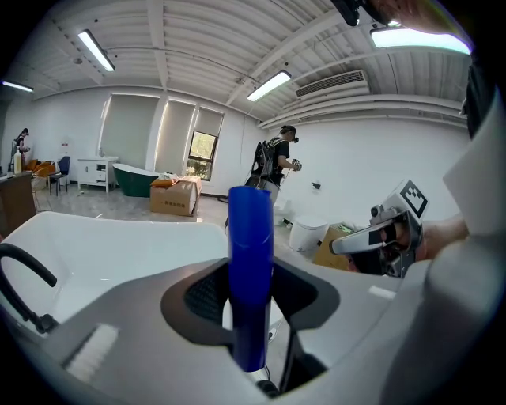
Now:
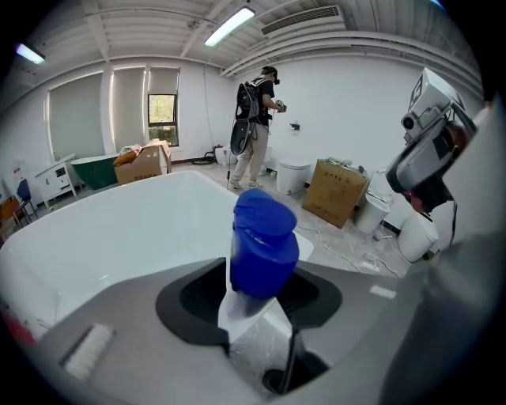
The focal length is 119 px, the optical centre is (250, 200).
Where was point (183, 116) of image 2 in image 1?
[218, 156]
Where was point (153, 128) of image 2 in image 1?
[192, 160]
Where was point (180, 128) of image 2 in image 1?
[214, 166]
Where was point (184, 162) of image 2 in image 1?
[211, 196]
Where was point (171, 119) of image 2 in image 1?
[208, 157]
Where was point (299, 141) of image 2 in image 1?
[319, 200]
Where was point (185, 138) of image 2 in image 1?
[216, 176]
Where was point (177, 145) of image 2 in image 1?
[208, 180]
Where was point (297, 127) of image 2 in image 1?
[318, 186]
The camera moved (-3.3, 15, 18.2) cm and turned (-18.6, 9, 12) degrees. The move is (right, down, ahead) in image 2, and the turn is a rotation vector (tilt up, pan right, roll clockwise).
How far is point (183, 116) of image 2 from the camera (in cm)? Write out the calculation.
In image 1: (218, 156)
Lens distortion: too large to triangulate
Estimated depth ≈ 251.4 cm
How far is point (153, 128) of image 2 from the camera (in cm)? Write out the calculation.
In image 1: (192, 160)
Lens distortion: too large to triangulate
Estimated depth ≈ 225.4 cm
